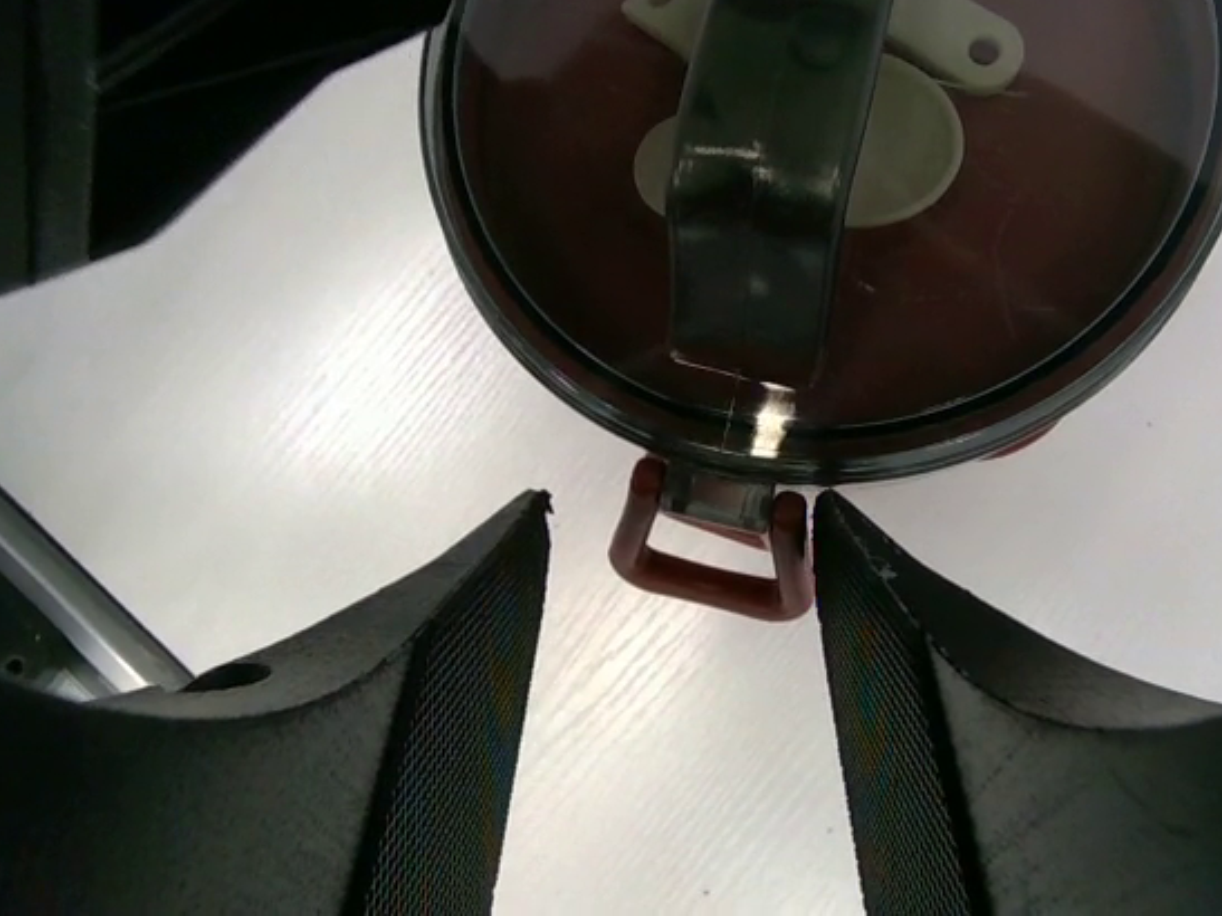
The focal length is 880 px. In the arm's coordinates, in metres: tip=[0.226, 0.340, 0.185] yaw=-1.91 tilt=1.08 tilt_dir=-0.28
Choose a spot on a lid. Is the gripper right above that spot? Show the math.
Lid: pixel (838, 157)
Going straight down, the gripper lands at: (674, 506)
Gap right in the picture ≈ 0.026 m
Gap up in the picture ≈ 0.040 m
Picture right, in the arm's axes = (cos(yaw), sin(yaw)) = (cos(-1.91), sin(-1.91)) = (-0.333, -0.943)
Picture up, in the arm's axes = (-sin(yaw), cos(yaw)) = (0.943, -0.333)
Move = gap right × picture right + gap up × picture up = 0.026 × (-0.333, -0.943) + 0.040 × (0.943, -0.333) = (0.029, -0.038) m
Target = tip + move = (0.226, 0.340) + (0.029, -0.038) = (0.255, 0.302) m
Length of the move = √(0.029² + (-0.038)²) = 0.048 m
Lined up (within 0.02 m)? 0.048 ≥ 0.02, so no
